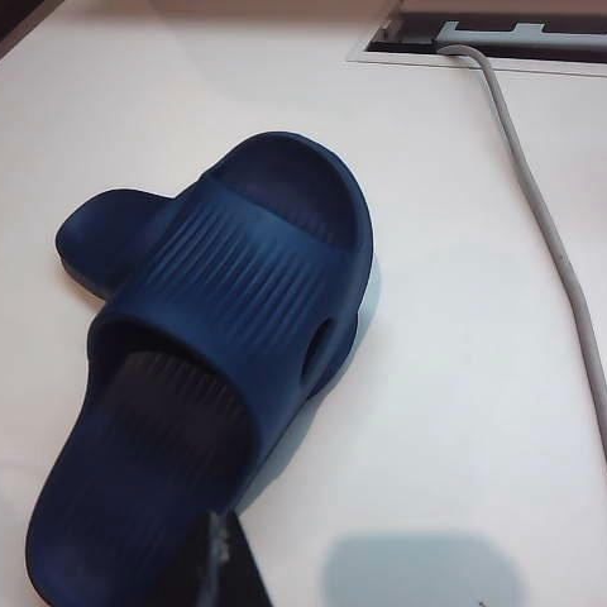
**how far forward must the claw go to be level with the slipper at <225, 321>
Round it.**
about 16 cm

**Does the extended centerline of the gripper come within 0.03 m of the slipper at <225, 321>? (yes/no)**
no

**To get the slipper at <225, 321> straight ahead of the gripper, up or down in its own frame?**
down

